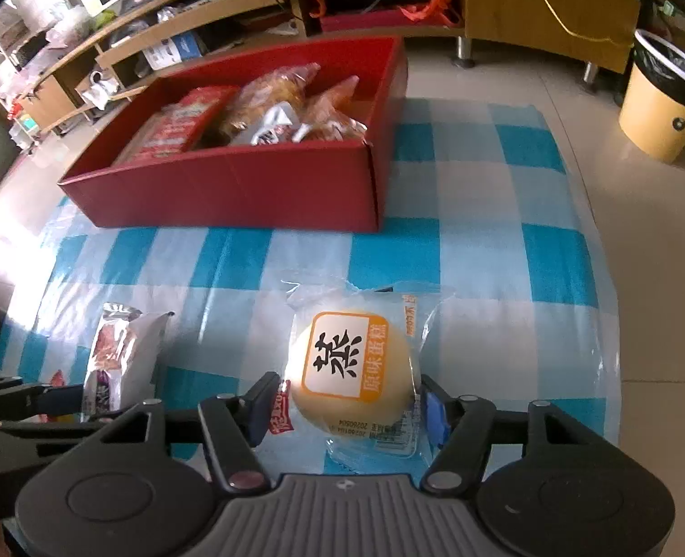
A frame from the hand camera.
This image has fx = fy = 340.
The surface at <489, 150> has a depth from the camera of 9.2 in.
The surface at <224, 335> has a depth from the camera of 7.8 in.
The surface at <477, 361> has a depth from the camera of 6.5 in.
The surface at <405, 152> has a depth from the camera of 9.7 in.
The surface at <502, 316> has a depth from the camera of 6.9 in.
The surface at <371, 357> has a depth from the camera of 4.7 in.
